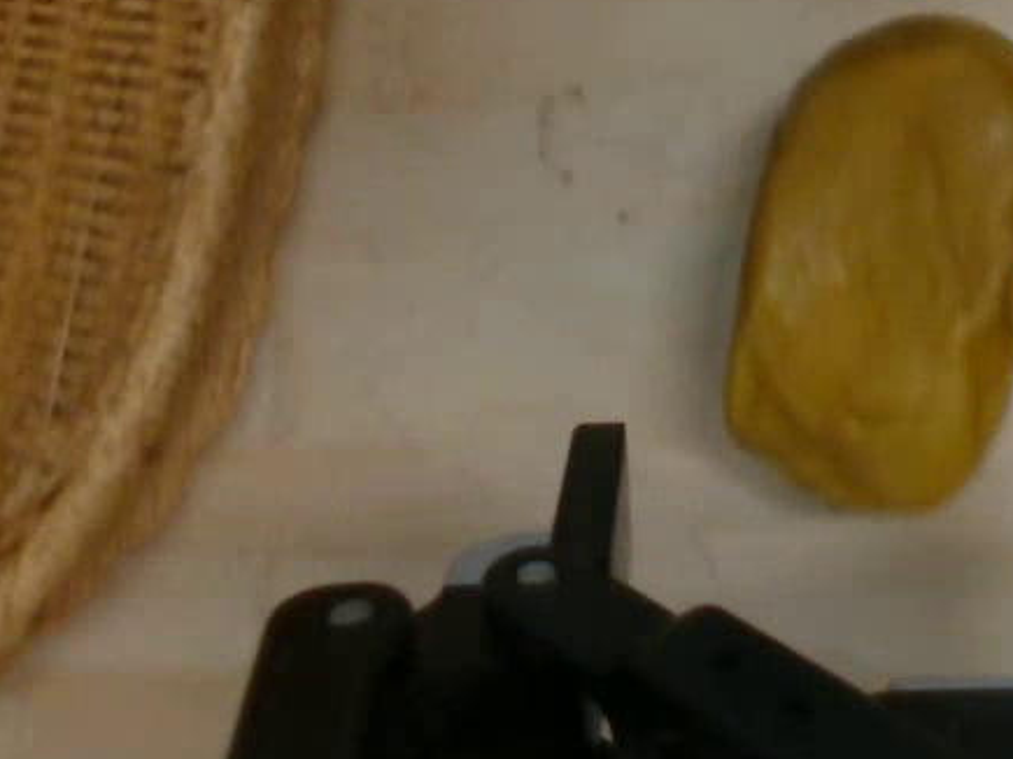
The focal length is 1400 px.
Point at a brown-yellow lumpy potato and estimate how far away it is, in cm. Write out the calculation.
Position in the image: (895, 259)
Opposite edges: (848, 508), (929, 16)
Size in the image = √((929 − 848)² + (508 − 16)²) = 499 px
Real size ≈ 9.6 cm
Distance from the camera = focal length × real size ÷ size in the image = 1400 × 9.6 ÷ 499 = 26.9 cm
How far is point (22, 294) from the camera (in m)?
0.328
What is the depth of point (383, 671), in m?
0.122
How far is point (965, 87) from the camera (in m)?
0.262
